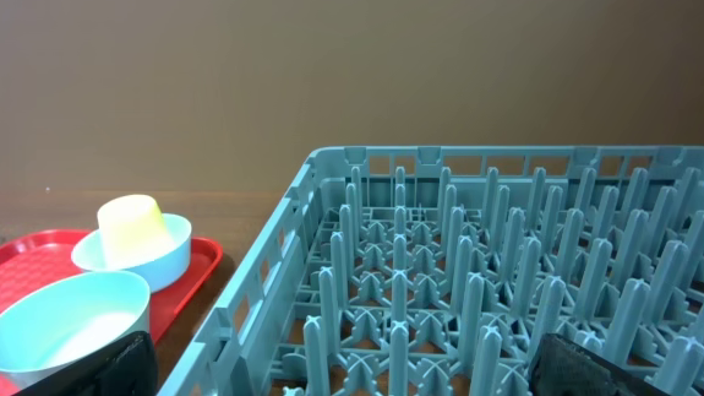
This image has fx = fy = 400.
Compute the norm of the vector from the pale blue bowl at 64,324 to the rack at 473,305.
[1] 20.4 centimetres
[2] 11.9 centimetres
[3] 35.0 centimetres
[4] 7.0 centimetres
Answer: [3] 35.0 centimetres
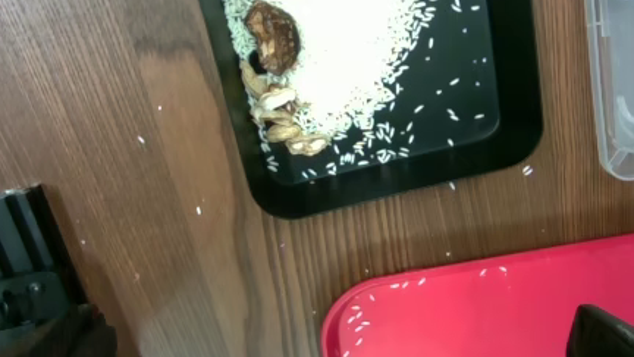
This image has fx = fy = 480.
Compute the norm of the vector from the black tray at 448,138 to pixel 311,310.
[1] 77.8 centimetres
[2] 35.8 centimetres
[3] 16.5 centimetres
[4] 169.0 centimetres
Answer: [3] 16.5 centimetres
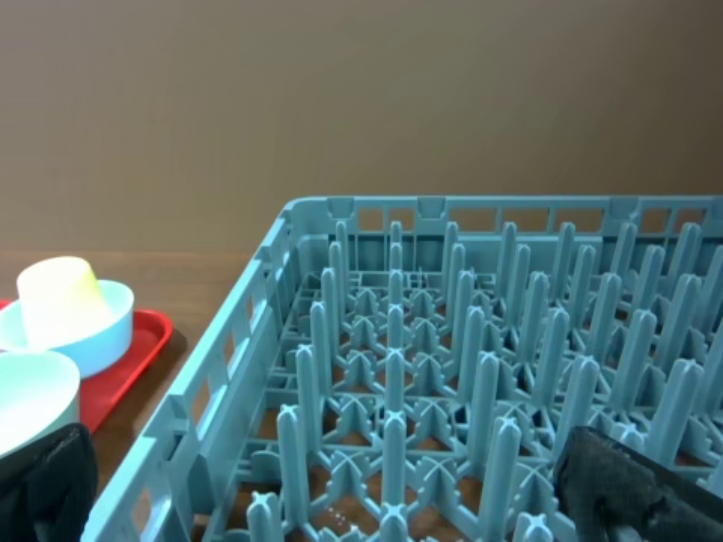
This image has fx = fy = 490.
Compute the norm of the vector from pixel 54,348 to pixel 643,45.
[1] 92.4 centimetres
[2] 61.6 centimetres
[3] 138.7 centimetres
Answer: [2] 61.6 centimetres
